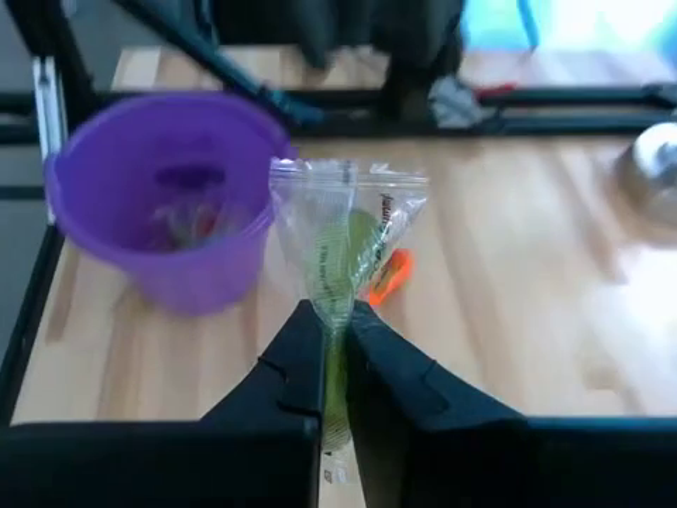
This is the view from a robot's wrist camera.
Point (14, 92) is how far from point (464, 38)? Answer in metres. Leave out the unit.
0.527
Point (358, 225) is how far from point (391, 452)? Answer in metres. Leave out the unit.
0.055
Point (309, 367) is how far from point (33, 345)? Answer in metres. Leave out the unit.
0.383
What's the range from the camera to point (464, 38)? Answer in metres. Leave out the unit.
0.457
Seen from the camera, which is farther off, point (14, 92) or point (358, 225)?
point (14, 92)
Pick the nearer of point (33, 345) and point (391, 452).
point (391, 452)
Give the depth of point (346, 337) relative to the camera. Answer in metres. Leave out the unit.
0.090
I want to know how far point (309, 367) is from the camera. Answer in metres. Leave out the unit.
0.073
